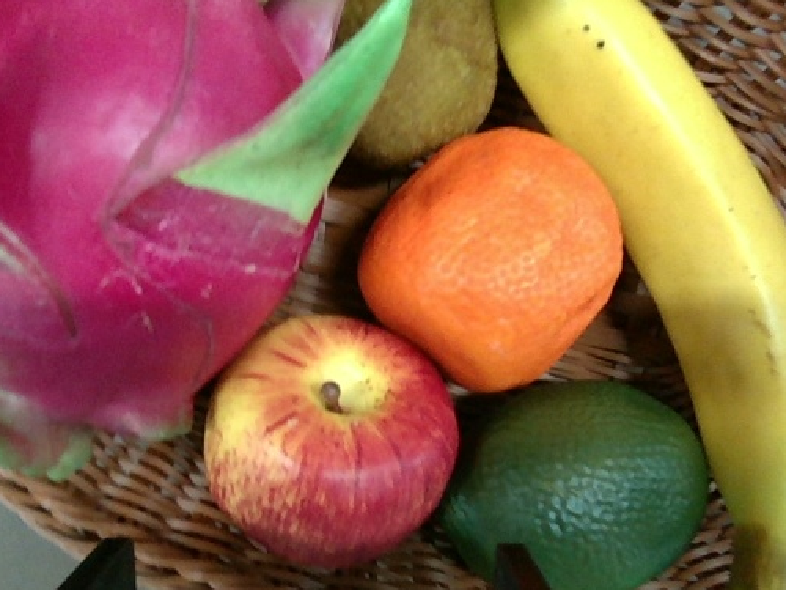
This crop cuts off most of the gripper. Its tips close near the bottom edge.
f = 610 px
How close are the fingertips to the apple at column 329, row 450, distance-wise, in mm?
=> 39
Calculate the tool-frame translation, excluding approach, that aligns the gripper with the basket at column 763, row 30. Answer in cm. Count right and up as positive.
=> 14, 16
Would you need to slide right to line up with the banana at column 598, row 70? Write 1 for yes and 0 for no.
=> 1
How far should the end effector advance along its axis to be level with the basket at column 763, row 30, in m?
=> 0.04
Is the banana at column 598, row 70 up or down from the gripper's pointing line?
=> up
